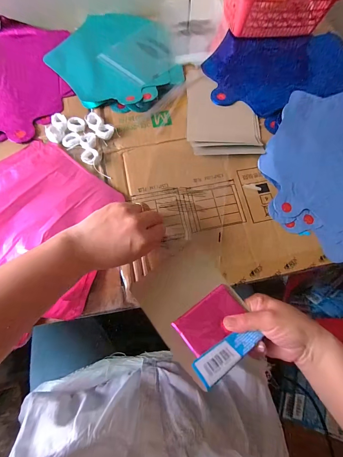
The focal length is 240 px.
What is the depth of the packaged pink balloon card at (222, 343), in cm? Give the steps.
Edges: (199, 380), (260, 332)
Actual span: about 9.3 cm
Span in pixels = sqrt((260 - 199)^2 + (380 - 332)^2) = 78 px
Distance = focal length * actual span / span in pixels = 240 * 9.3 / 78 = 28.6 cm
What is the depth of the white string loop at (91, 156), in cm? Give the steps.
Edges: (80, 156), (99, 156)
Actual span: about 3.0 cm
Span in pixels = 99 - 80 = 19 px
Distance = focal length * actual span / span in pixels = 240 * 3.0 / 19 = 37.9 cm
